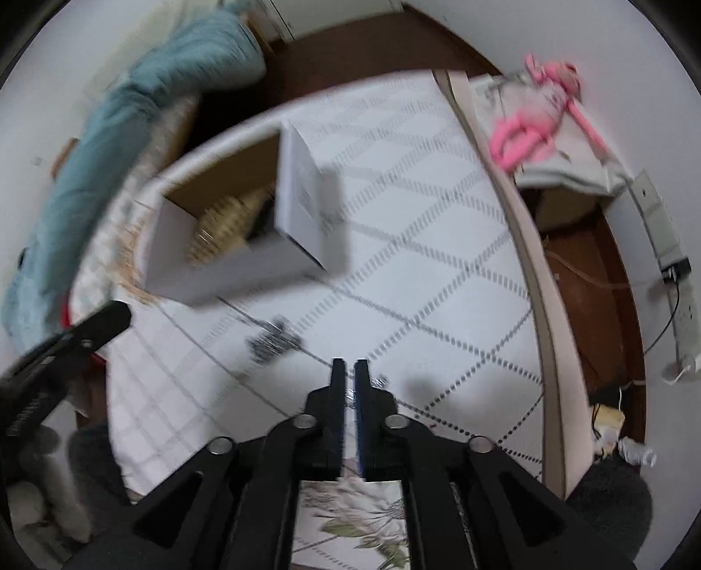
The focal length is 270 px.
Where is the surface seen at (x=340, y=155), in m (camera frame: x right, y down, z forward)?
(-0.011, -0.136, 0.264)

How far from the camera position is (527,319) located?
0.172 metres

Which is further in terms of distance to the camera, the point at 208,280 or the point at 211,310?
the point at 211,310

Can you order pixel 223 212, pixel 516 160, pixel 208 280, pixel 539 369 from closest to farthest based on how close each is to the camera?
pixel 539 369
pixel 208 280
pixel 223 212
pixel 516 160

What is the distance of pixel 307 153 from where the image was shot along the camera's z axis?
0.775 ft

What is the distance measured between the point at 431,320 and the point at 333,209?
132mm

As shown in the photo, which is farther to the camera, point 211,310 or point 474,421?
point 211,310

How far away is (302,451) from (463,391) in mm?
142

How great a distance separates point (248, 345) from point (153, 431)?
20.4 centimetres

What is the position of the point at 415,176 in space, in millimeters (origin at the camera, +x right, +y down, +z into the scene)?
(59, -100, 231)

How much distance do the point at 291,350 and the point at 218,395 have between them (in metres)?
0.094

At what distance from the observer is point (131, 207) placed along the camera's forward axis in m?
0.422

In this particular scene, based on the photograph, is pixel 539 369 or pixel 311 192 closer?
pixel 539 369

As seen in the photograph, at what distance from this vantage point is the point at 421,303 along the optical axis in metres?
0.198

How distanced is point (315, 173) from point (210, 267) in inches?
5.24

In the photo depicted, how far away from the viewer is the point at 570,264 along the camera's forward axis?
0.531 m

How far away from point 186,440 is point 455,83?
55.5cm

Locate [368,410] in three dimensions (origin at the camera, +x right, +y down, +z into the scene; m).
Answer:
(0.006, 0.043, 0.086)

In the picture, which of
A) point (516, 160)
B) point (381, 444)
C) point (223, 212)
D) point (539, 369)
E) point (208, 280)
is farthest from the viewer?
point (516, 160)

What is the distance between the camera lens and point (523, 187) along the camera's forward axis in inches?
16.22

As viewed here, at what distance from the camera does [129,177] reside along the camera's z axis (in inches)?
17.22

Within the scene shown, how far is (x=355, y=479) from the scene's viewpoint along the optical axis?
0.565 ft

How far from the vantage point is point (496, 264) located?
18.8 cm
